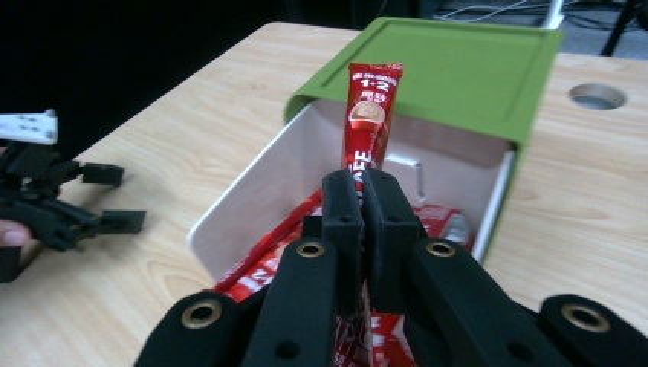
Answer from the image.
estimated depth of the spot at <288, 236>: 0.220 meters.
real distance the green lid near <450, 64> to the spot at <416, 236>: 0.183 meters.
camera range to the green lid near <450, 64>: 0.222 meters.
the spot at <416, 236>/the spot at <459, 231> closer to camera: The spot at <416, 236>.
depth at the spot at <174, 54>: 1.001 meters.
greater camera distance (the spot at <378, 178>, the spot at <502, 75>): The spot at <502, 75>.
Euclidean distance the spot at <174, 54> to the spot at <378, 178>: 1.083 meters.
